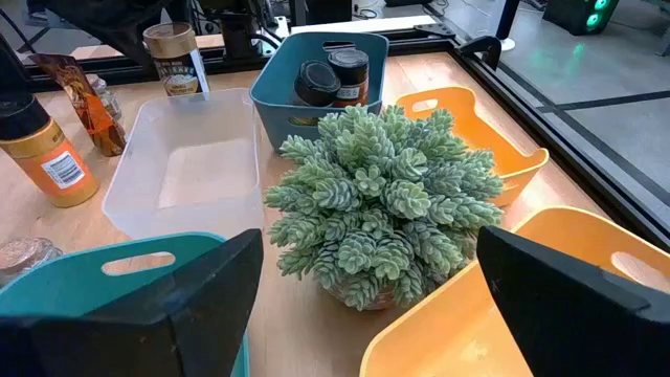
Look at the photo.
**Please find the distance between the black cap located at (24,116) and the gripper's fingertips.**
13.7 in

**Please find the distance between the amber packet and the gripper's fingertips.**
16.7 in

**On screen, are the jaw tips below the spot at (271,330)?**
no

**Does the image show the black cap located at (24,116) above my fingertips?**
yes

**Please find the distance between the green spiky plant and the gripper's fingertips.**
3.2 in

